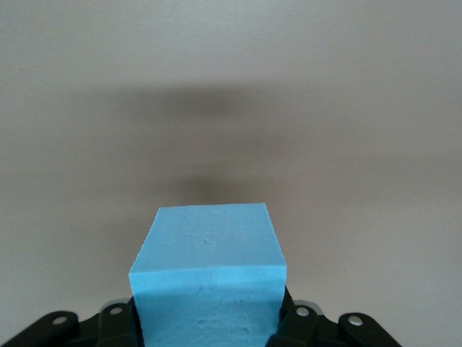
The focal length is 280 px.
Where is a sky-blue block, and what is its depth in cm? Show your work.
Position in the image: (207, 275)
Endpoints: (129, 275), (286, 275)
Size in pixels = 286 - 129 = 157 px
True size: about 6.2 cm
Distance = focal length * true size / size in pixels = 280 * 6.2 / 157 = 11.1 cm
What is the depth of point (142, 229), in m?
0.332
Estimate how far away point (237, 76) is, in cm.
26.8
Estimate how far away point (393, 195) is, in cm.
34.0
